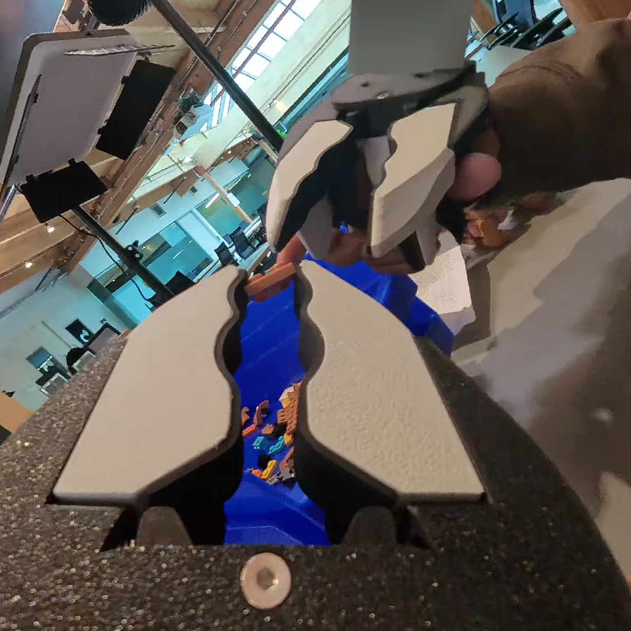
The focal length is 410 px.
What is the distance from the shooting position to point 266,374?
0.45 m

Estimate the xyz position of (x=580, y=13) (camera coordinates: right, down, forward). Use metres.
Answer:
(0.810, -0.942, 1.343)

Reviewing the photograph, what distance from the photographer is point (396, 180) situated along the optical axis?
0.17 metres

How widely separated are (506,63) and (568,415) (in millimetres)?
1896

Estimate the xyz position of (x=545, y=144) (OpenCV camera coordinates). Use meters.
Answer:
(0.136, -0.104, 0.262)

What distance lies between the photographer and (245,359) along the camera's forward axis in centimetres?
44.6

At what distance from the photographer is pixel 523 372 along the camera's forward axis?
304mm

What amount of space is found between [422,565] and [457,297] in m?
0.35

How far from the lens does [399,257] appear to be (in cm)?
24.5

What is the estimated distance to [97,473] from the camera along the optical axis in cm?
6.4

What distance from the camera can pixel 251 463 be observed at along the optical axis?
0.39 meters

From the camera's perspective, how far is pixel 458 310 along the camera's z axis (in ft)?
1.18

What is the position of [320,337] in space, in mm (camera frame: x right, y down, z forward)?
(1, 5, 96)

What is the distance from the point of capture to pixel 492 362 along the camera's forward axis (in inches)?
13.10

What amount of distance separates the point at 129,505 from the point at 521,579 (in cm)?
5.5
